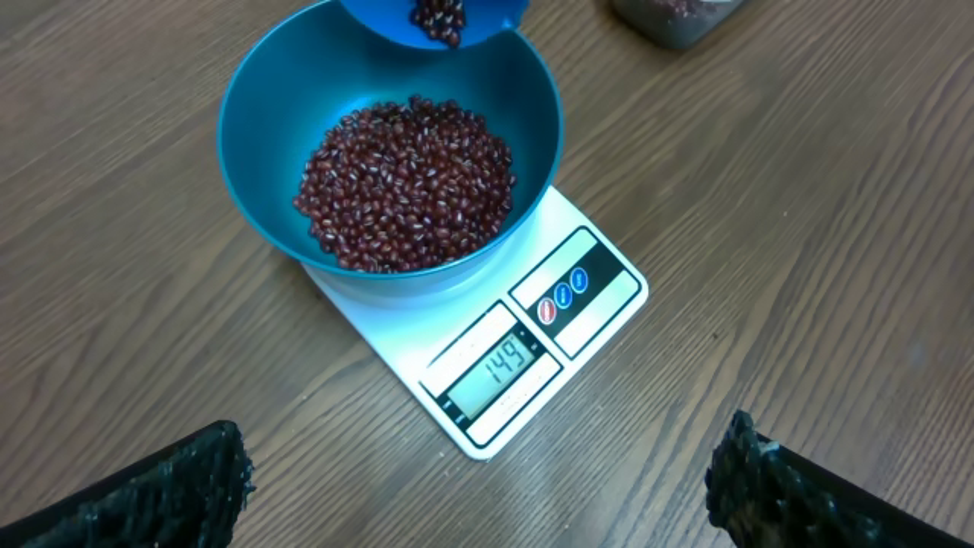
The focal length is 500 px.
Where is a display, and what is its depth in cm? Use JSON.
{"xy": [489, 378], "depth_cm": 28.6}
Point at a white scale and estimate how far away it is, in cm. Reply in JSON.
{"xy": [484, 341], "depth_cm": 29.1}
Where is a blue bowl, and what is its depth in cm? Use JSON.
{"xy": [323, 67], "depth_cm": 28.4}
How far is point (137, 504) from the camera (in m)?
0.068
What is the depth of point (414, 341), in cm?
28.9
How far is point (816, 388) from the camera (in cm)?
30.9
